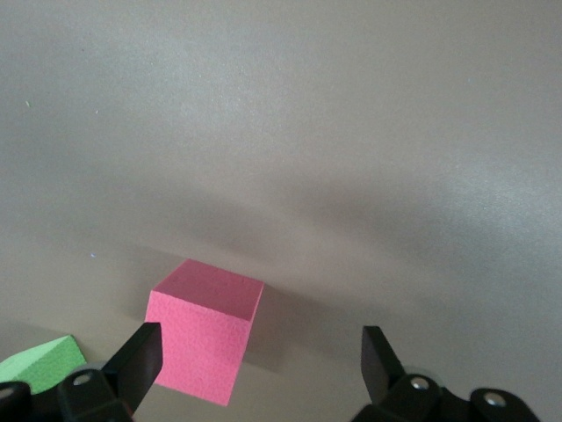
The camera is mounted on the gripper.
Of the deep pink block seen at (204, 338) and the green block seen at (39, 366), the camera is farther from the green block.
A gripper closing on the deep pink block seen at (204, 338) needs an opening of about 61 mm.
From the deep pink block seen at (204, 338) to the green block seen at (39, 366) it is 140 mm.
